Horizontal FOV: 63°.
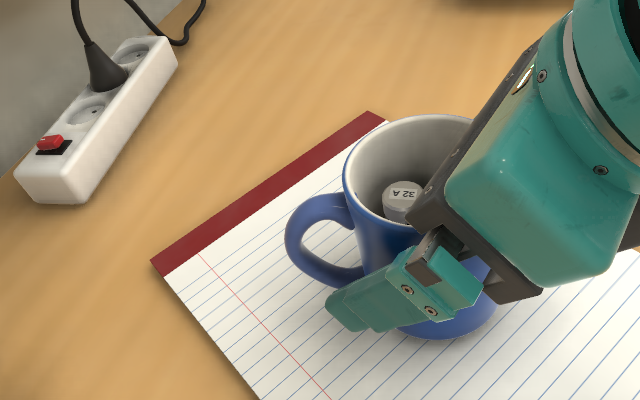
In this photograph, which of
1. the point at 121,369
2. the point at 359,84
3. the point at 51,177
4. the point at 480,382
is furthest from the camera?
the point at 359,84

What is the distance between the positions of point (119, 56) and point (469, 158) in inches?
18.64

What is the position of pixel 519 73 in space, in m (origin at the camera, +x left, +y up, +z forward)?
(-0.077, 0.049, 0.202)

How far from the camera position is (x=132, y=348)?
326mm

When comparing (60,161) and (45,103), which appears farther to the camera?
(45,103)

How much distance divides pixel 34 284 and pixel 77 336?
0.227ft

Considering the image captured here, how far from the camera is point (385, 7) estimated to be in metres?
0.575

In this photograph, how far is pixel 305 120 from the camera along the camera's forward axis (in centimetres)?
45.8

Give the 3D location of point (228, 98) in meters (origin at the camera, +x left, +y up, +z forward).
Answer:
(0.088, 0.098, 0.505)

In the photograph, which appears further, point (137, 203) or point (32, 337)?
point (137, 203)

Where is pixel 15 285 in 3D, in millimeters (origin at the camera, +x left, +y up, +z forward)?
(223, -63, 383)

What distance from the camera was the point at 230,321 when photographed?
0.317 meters

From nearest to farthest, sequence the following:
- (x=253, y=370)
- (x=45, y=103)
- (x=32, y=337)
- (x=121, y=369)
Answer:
(x=253, y=370) < (x=121, y=369) < (x=32, y=337) < (x=45, y=103)

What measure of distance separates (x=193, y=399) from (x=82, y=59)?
1.523ft

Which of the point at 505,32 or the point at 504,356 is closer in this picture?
the point at 504,356

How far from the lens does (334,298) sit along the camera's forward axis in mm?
239

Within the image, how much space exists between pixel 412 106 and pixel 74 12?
0.301m

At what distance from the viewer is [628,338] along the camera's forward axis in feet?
0.870

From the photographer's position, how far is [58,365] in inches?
12.88

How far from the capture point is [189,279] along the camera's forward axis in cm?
34.6

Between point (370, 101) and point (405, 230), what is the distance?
0.859ft

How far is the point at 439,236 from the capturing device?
6.76 inches

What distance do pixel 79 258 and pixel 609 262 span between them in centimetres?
35.8
